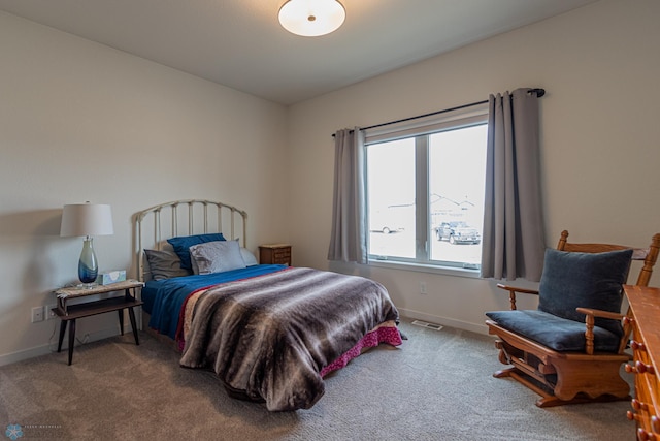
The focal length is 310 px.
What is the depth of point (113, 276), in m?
2.854
